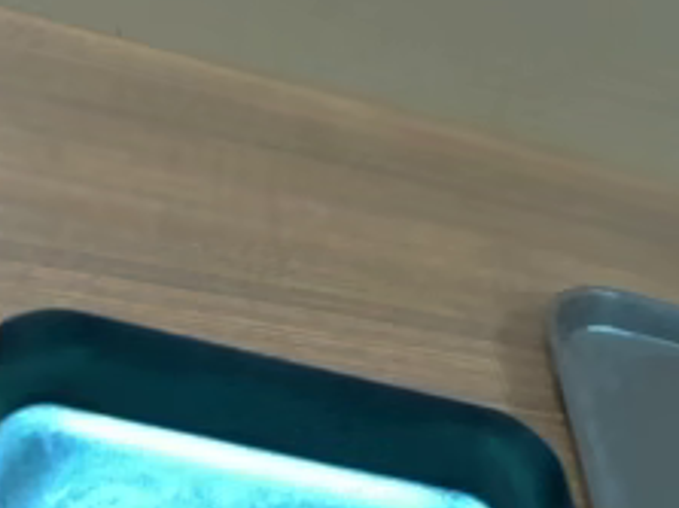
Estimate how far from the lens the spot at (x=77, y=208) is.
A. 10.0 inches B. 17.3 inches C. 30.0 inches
B. 17.3 inches
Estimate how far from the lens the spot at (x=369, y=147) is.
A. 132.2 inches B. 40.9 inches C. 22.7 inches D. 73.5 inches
C. 22.7 inches
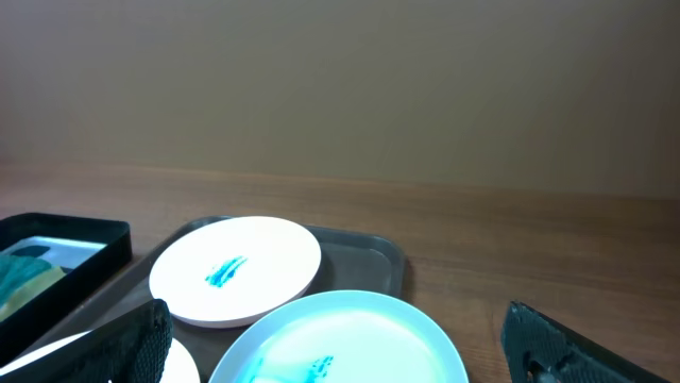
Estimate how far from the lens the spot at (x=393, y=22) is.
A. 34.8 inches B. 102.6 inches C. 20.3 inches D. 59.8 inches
C. 20.3 inches
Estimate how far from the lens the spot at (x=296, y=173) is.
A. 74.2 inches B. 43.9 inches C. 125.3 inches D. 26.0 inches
D. 26.0 inches
